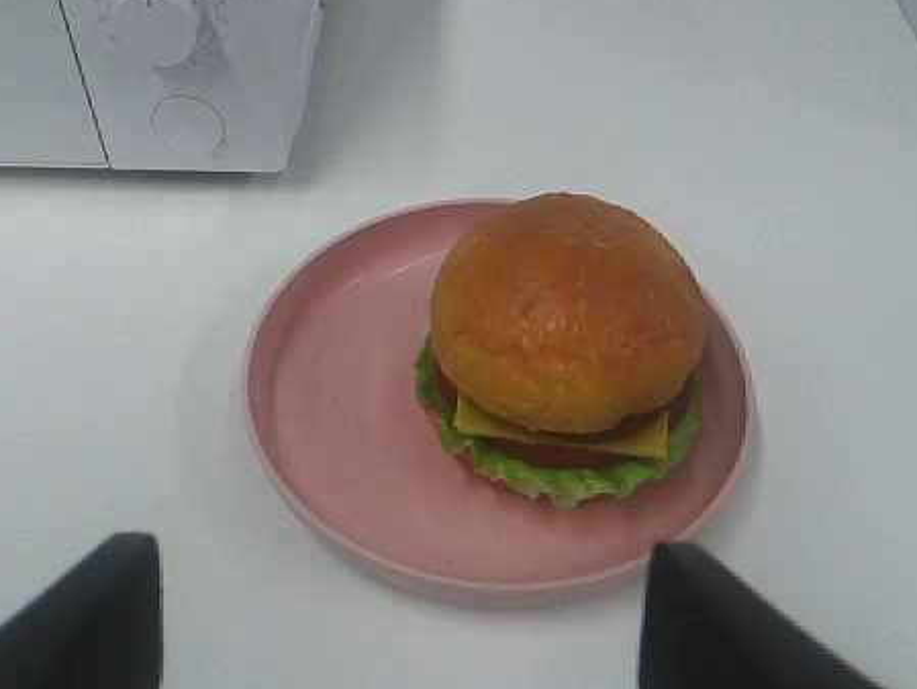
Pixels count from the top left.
Input: Work out how far the gripper fingertips are from the burger at pixel (x=568, y=338). Use cm.
Output: 23.3 centimetres
Input: Please tell me the depth of the pink plate at pixel (x=325, y=414) as seen from the camera. Use cm.
Output: 43.5 centimetres
Input: How far left/right must the TCP travel to sit in line with the pink plate at pixel (x=325, y=414) in cm?
Output: left 3.0 centimetres
